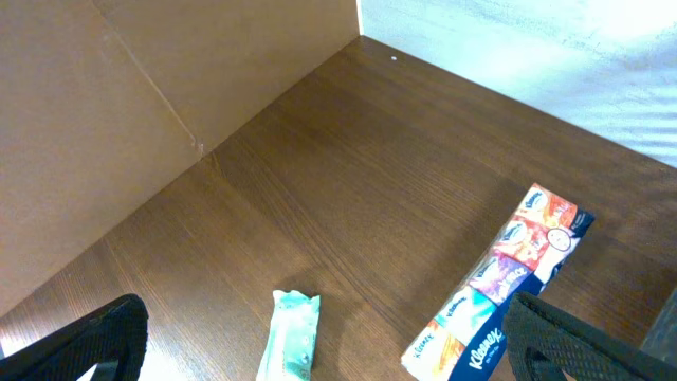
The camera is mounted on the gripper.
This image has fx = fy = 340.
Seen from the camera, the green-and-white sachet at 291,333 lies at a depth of 15.2 inches.
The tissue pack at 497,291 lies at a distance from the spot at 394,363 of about 5.6 inches.
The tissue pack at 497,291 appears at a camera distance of 14.0 inches.
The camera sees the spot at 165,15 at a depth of 17.3 inches.
